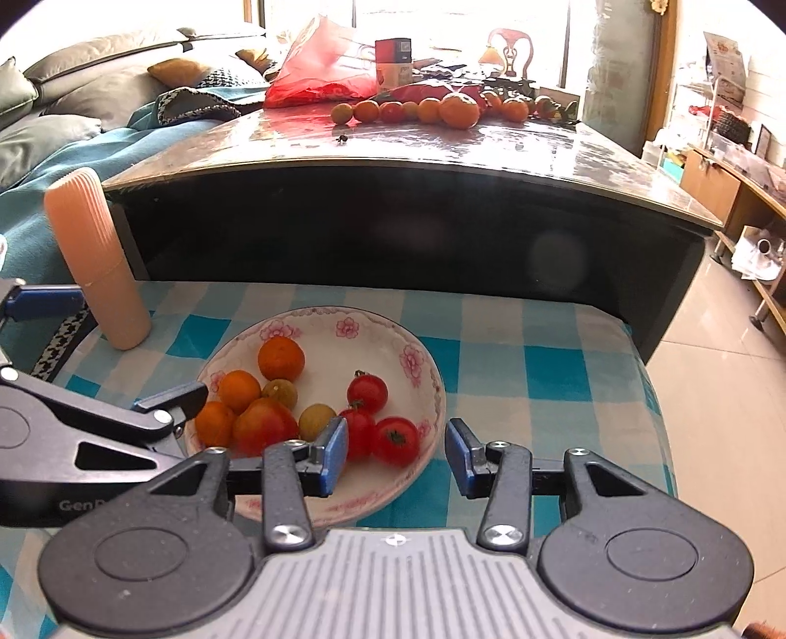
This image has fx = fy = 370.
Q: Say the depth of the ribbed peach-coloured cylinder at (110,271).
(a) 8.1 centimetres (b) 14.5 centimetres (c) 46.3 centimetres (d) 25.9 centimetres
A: (d)
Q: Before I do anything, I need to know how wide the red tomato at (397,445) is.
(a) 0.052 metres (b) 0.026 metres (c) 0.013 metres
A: (b)
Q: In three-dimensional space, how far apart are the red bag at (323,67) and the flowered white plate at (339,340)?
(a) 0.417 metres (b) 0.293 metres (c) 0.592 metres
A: (c)
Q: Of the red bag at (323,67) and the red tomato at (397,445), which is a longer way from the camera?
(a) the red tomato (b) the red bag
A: (b)
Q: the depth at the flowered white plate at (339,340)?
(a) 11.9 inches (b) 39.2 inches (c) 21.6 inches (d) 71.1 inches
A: (a)
